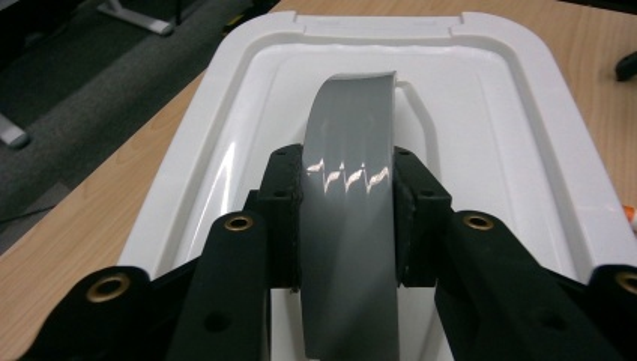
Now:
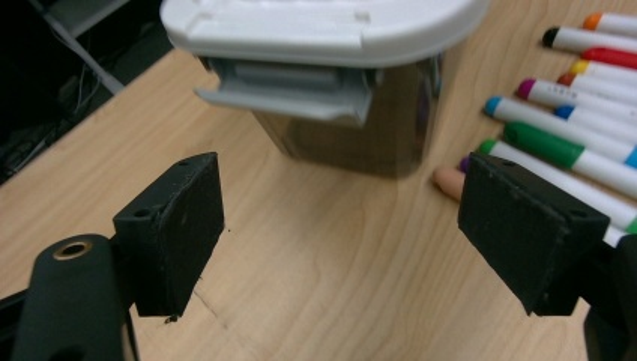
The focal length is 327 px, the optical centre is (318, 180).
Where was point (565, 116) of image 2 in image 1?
out of view
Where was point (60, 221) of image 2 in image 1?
out of view
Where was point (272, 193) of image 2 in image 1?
out of view
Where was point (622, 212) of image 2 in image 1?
out of view
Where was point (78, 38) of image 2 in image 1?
out of view
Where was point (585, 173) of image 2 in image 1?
out of view
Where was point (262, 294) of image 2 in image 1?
out of view
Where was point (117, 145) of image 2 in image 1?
out of view
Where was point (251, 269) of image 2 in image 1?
out of view
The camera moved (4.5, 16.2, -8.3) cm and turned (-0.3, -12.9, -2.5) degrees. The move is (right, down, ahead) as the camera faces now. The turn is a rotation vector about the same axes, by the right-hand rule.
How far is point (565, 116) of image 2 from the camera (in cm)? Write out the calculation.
Match in image 1: out of view, so can't triangulate
Estimated depth ~ 22.2 cm
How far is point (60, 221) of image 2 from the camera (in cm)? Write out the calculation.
Match in image 1: out of view, so can't triangulate
Estimated depth ~ 29.8 cm
